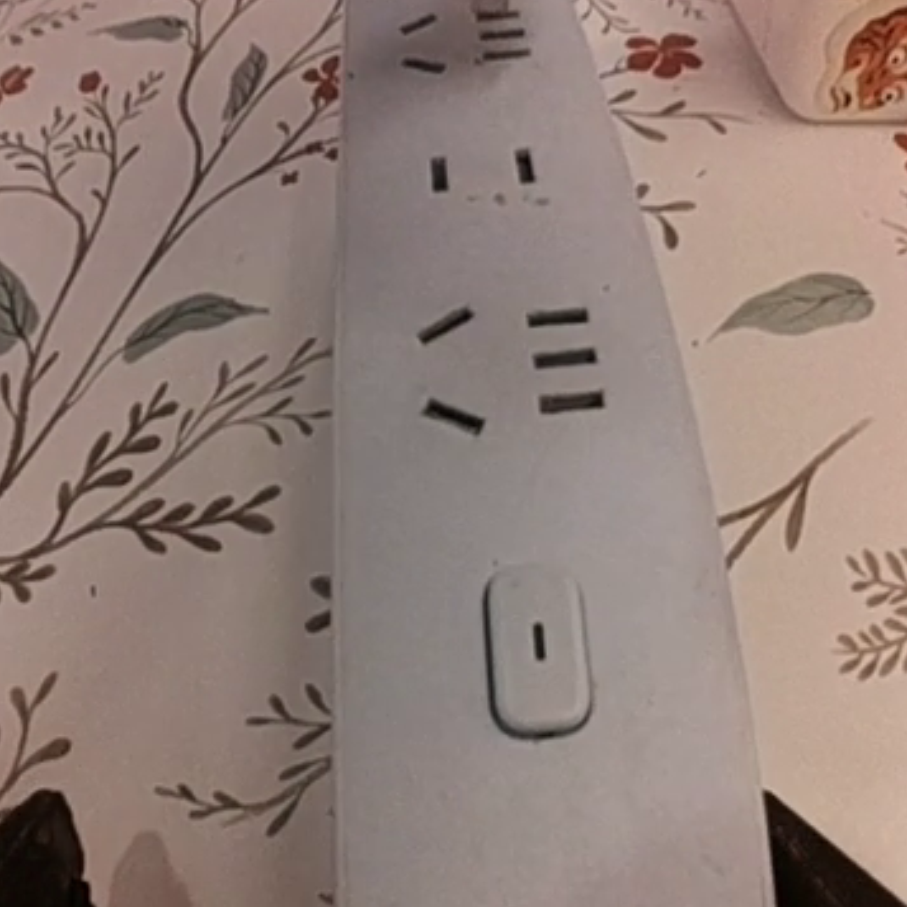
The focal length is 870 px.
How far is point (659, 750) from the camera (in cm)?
7.7
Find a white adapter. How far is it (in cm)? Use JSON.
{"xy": [555, 832], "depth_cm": 7.4}
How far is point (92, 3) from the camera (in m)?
0.224
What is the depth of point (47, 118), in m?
0.196
